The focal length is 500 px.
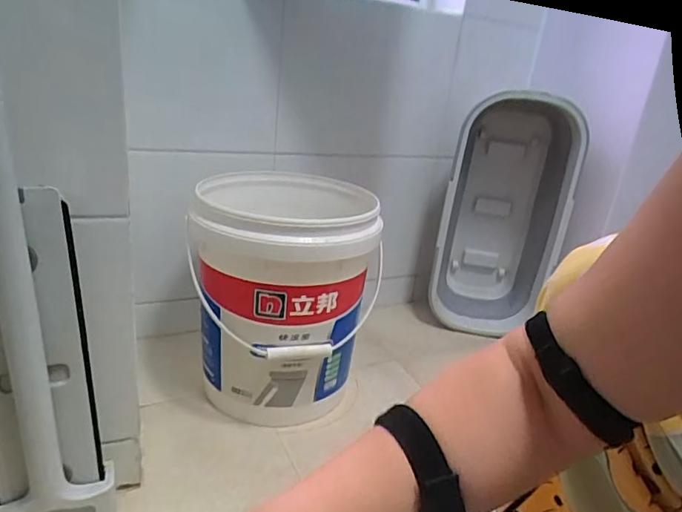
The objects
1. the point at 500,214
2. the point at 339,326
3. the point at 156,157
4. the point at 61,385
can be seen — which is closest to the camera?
the point at 61,385

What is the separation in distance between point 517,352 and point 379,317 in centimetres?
94.7

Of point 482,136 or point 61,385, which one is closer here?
point 61,385

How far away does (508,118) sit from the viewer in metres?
1.197

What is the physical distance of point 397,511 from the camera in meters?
0.284

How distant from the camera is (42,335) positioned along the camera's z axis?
516 mm

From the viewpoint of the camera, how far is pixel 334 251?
70.4 cm

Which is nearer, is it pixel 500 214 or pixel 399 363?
pixel 399 363

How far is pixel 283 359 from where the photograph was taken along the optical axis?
75.8 centimetres

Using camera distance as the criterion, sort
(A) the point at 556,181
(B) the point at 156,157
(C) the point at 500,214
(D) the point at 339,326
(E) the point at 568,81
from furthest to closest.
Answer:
(C) the point at 500,214, (A) the point at 556,181, (E) the point at 568,81, (B) the point at 156,157, (D) the point at 339,326

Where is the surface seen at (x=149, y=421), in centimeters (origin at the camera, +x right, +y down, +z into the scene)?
(-30.4, 26.2, 79.4)

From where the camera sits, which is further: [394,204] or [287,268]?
[394,204]

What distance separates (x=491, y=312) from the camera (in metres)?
1.203

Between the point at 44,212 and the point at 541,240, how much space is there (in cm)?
101.5

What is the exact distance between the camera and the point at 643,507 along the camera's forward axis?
0.395m

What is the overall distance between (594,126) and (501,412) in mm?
861

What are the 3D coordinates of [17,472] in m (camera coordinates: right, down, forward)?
(-0.365, 0.244, 0.565)

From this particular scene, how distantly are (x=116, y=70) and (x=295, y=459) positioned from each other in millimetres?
617

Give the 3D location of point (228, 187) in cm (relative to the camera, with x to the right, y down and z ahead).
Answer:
(-19.8, -12.1, 88.1)

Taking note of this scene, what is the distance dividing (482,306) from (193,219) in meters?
0.783

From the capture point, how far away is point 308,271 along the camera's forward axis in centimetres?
70.2

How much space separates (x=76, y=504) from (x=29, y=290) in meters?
0.269

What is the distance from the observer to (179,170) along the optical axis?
0.930 metres
